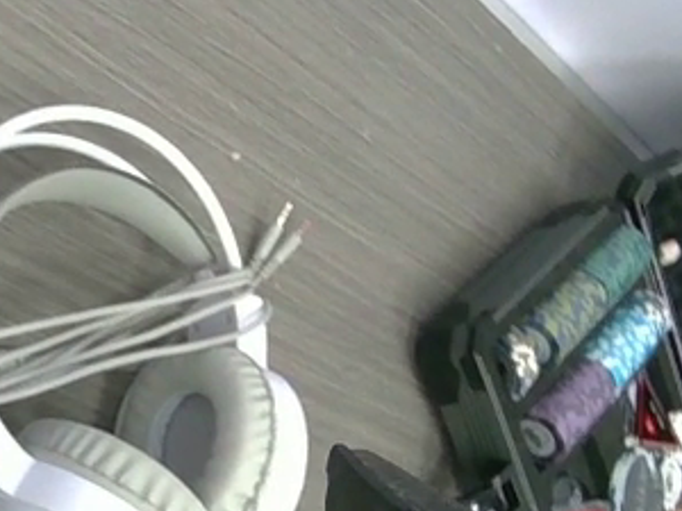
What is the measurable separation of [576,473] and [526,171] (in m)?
0.218

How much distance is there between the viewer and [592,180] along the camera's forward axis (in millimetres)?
837

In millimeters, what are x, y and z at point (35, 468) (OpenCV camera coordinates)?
(-118, 83, 364)

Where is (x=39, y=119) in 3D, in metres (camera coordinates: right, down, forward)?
(-0.129, -0.060, 0.412)

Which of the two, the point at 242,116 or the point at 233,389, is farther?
the point at 242,116

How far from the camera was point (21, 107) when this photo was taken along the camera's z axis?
450 mm

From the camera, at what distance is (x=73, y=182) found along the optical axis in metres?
0.429

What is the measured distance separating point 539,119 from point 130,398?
17.10 inches

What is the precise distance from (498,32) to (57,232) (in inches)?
16.06

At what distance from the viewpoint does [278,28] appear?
0.587 meters

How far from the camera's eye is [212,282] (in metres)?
0.453

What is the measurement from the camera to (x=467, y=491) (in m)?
0.663

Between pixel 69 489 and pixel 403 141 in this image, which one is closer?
pixel 69 489

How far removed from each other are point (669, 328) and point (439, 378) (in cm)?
21.0

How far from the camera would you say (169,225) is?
1.531 feet

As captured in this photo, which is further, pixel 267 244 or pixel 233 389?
pixel 267 244

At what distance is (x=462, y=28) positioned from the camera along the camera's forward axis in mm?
724

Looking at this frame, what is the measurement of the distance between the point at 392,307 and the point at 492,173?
147 mm

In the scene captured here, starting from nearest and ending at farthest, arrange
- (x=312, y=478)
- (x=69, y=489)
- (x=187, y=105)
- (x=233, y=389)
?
(x=69, y=489), (x=233, y=389), (x=187, y=105), (x=312, y=478)

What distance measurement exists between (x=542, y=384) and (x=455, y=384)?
0.204 feet

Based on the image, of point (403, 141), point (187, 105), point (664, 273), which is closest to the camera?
point (187, 105)

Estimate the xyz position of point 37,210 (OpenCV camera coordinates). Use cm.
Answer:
(-14.3, -2.3, 45.1)

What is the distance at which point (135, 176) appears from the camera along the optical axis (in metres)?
0.481
